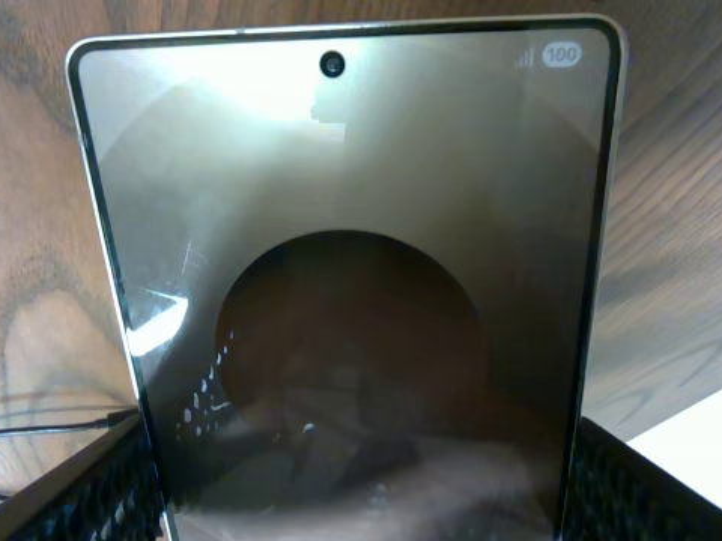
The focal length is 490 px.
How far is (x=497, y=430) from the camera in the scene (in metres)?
0.088

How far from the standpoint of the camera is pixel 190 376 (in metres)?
0.087

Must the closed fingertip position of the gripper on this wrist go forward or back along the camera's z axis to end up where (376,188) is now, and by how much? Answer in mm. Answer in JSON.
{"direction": "back", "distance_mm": 20}

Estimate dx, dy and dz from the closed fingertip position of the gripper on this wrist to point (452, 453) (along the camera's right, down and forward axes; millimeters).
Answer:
(16, 0, -5)

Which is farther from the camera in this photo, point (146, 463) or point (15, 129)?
point (15, 129)

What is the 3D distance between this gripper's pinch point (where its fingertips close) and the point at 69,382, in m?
0.278

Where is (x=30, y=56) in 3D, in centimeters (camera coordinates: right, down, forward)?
(-10.1, -6.6, 15.0)

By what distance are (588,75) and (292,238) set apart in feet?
0.166

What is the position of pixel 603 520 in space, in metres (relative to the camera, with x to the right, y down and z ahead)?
(0.039, 0.040, 0.077)

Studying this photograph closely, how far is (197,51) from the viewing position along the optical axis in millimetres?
70

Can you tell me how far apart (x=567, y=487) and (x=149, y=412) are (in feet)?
0.254

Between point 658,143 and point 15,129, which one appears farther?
point 658,143

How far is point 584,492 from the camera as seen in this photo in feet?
0.269

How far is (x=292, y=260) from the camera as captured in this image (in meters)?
0.081

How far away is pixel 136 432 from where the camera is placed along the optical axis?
8.5 cm

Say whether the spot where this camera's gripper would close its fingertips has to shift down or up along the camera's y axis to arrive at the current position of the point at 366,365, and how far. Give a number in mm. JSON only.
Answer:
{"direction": "up", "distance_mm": 17}

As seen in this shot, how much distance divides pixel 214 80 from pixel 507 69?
0.139ft

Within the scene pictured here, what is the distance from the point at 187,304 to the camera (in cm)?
8.4

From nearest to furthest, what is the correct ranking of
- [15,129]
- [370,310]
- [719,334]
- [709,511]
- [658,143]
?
1. [709,511]
2. [370,310]
3. [15,129]
4. [658,143]
5. [719,334]

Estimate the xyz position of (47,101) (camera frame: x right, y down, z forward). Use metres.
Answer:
(-0.103, -0.056, 0.162)

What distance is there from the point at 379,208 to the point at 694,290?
0.320 meters

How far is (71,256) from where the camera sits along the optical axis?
0.218 meters

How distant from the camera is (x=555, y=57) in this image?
68mm

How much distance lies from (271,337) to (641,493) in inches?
2.37

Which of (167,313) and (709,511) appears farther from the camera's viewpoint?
(167,313)

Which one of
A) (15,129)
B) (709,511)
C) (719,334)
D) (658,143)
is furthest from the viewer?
(719,334)
